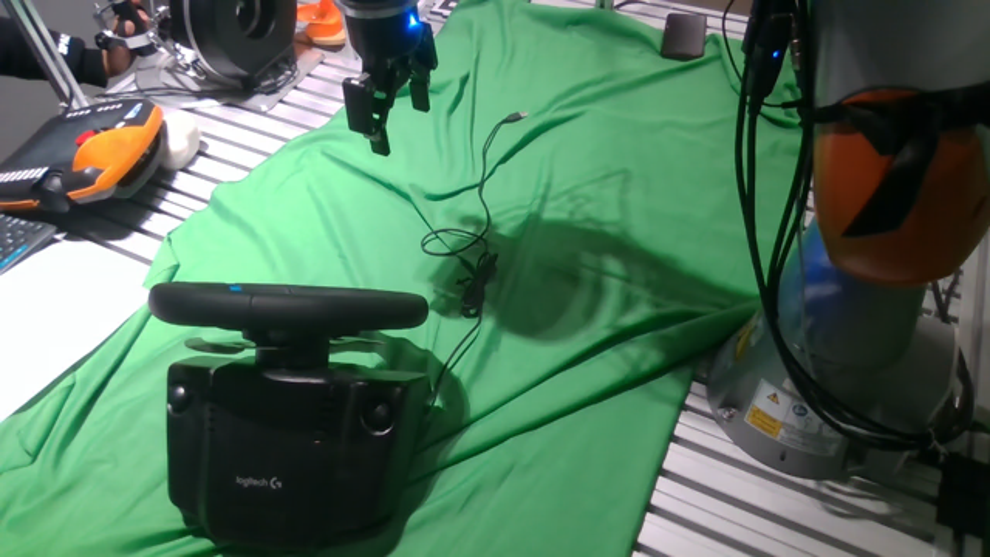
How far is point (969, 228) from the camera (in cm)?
48.0
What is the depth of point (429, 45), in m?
0.810
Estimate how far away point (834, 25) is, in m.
0.478
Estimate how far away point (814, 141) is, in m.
0.516
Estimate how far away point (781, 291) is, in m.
0.694
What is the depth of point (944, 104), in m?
0.454
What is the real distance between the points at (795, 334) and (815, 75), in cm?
26.9
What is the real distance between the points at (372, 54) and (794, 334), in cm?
50.0
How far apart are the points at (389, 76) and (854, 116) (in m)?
0.462
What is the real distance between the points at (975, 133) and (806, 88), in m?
0.112
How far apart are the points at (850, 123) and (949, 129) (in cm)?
5.8
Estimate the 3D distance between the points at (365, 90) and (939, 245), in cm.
52.4
